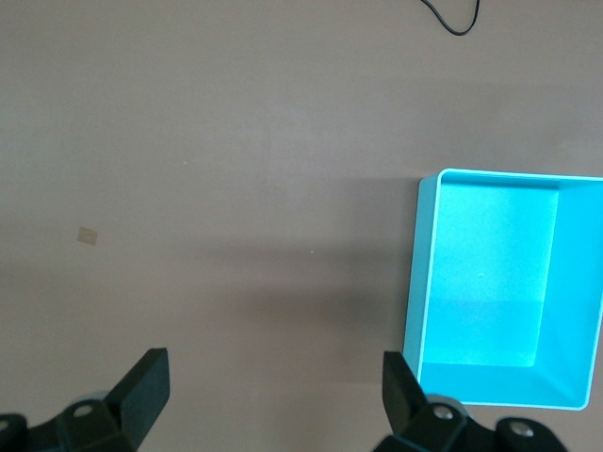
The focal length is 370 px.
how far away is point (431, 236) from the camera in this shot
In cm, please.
47.9 cm
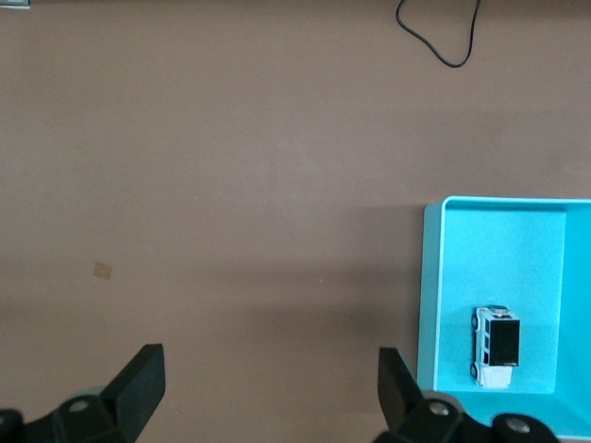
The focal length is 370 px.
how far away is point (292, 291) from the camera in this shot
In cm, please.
58.5 cm
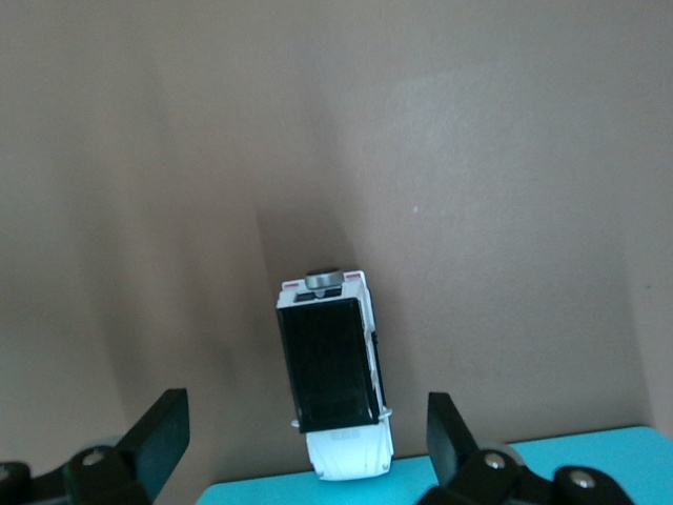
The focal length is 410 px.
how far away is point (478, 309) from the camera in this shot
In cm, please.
25.4 cm
